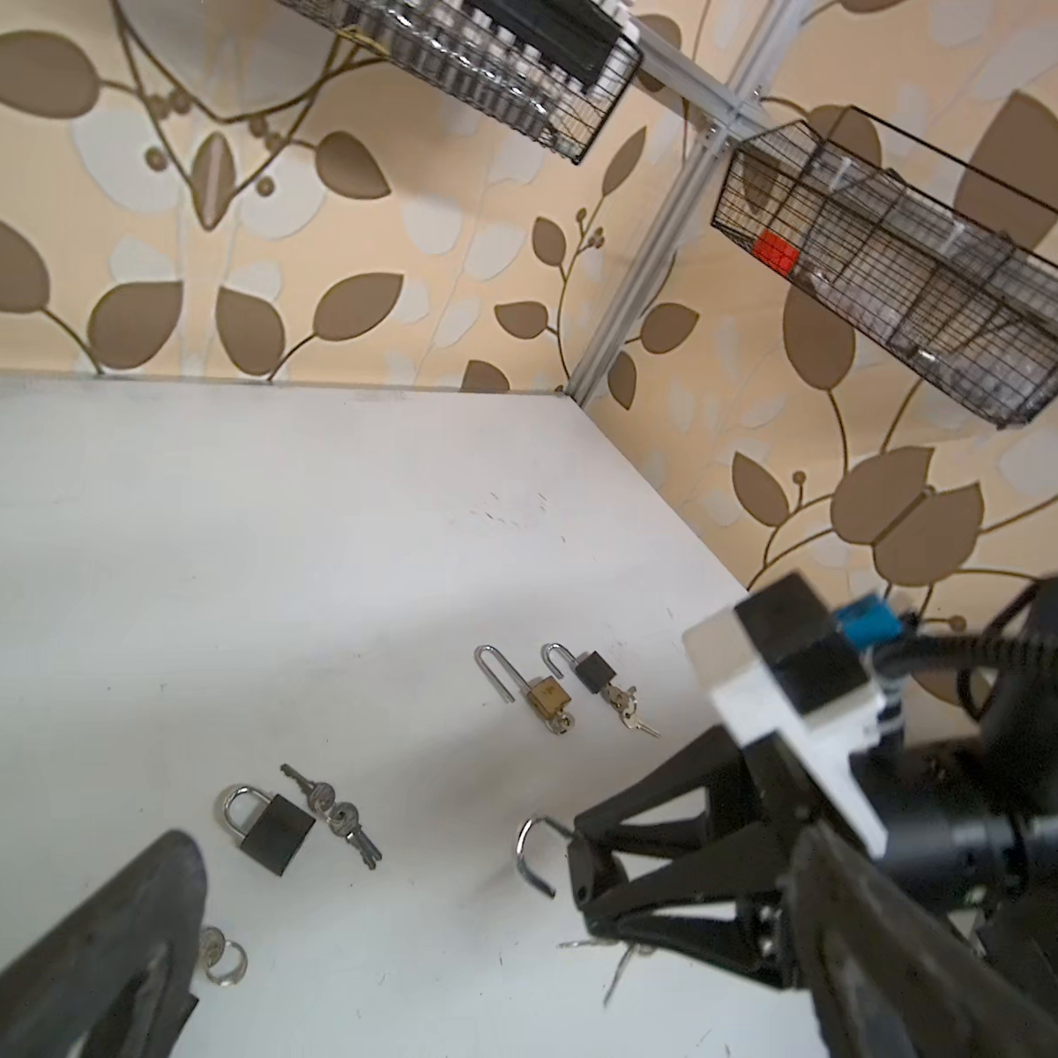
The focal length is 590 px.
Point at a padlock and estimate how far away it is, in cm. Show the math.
Location: (270, 843)
Endpoints: (221, 796), (299, 848)
Span in pixels = sqrt((299 - 221)^2 + (848 - 796)^2) = 94 px
True span: about 5.3 cm
Depth = focal length * true span / span in pixels = 590 * 5.3 / 94 = 33.3 cm
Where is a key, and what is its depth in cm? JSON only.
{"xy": [317, 791], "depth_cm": 36.6}
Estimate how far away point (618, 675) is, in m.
0.556
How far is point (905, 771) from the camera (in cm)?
22.1
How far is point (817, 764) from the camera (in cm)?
19.0
